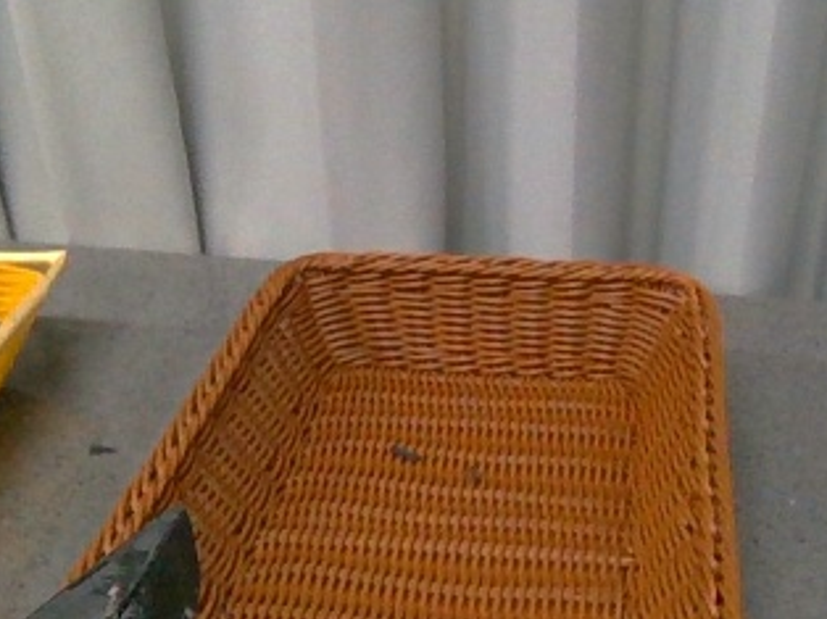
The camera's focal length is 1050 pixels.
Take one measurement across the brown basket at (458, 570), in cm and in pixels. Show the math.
Real span ≈ 24.5 cm
Edges: (86, 554), (738, 583)
Apparent span = √((738 − 86)² + (583 − 554)²) = 653 px
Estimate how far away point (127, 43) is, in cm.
65.7
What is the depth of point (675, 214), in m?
0.725
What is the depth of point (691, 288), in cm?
57.5
